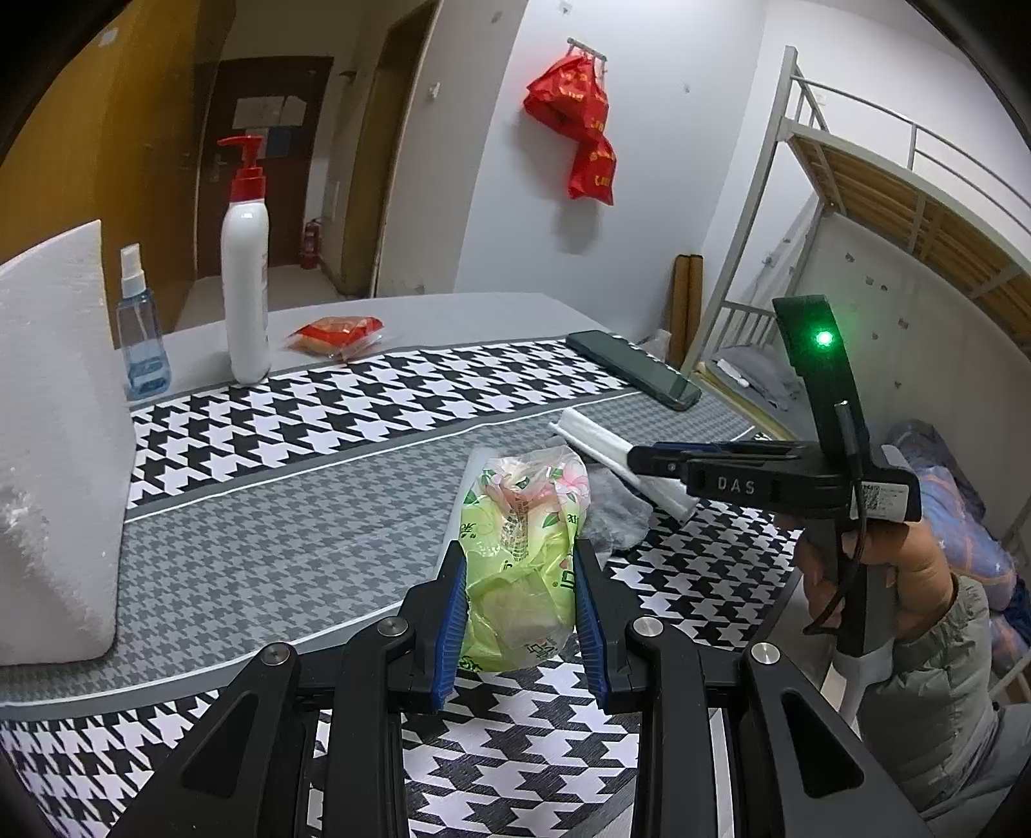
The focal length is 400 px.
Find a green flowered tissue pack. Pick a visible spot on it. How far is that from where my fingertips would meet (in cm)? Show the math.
Where the fingertips would meet: pixel (517, 552), depth: about 13.1 cm
Green flowered tissue pack: pixel (520, 555), depth: about 11.0 cm
Forward = object depth - fingertip depth = 11.0 - 13.1 = -2.1 cm
Right of the fingertips: about 0.1 cm
Down from the fingertips: about -0.4 cm
Distance = sqrt(forward^2 + right^2 + down^2) = sqrt((-2.1)^2 + 0.1^2 + (-0.4)^2) = 2.1 cm
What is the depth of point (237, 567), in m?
0.154
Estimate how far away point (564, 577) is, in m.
0.106
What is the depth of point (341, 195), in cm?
223.5
